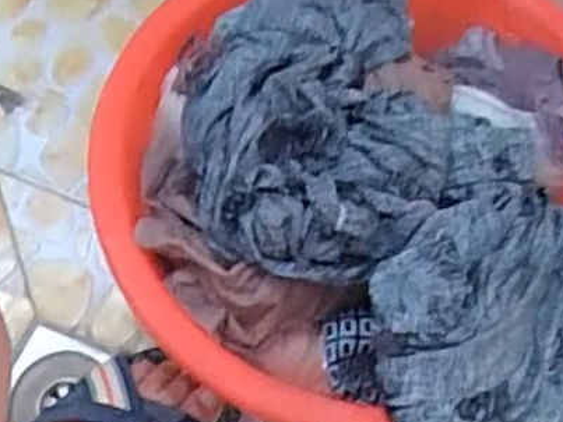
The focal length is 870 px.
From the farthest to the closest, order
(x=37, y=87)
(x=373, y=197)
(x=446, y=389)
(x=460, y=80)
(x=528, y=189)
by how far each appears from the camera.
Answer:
(x=37, y=87) > (x=460, y=80) > (x=528, y=189) > (x=373, y=197) > (x=446, y=389)

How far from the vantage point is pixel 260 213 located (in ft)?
1.736

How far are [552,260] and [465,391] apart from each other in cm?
12.4

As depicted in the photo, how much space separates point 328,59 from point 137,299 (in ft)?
0.639

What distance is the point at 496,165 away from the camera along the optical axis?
0.588 m

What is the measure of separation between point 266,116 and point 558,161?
9.81 inches

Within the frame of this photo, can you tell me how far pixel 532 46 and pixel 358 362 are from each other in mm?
306

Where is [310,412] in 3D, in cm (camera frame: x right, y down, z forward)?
(1.8, 12.1, 53.1)

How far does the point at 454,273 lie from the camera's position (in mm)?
502

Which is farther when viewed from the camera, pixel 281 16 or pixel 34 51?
pixel 34 51

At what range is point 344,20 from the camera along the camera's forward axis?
619 millimetres

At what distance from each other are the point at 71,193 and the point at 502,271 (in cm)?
36.0

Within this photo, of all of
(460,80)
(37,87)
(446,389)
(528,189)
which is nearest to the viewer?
(446,389)

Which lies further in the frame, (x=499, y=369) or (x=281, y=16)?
(x=281, y=16)

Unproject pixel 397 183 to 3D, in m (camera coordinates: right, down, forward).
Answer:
(0.071, -0.017, 0.534)

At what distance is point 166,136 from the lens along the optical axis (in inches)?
24.42

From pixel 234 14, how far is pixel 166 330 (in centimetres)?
24.7

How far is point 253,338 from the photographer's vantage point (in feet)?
1.884

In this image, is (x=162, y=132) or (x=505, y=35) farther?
(x=505, y=35)

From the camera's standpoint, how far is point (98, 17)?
0.794 meters

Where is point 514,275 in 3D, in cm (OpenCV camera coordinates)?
(14.1, 3.9, 52.8)

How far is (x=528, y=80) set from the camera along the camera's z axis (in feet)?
2.187

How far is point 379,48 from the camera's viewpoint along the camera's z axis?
0.625 metres
